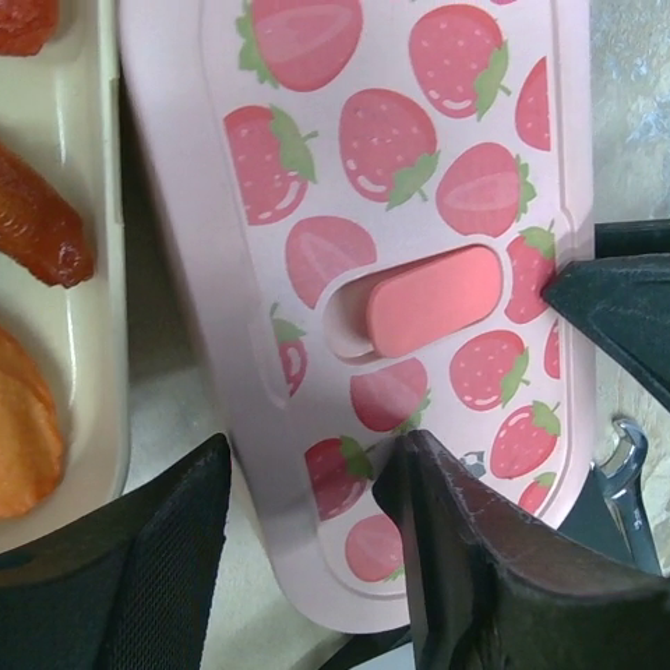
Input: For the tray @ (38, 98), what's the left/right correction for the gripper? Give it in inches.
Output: left 2.5
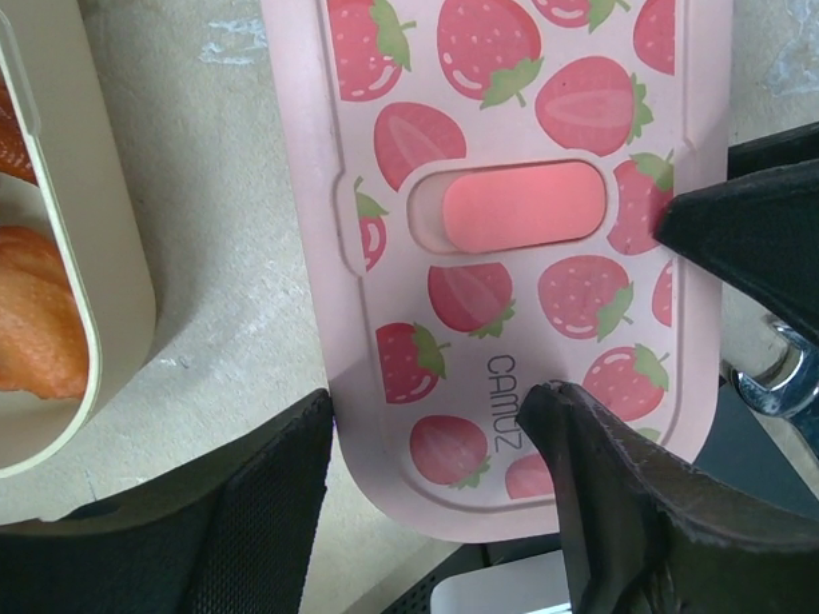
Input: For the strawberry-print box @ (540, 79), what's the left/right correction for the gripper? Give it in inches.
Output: right 0.8
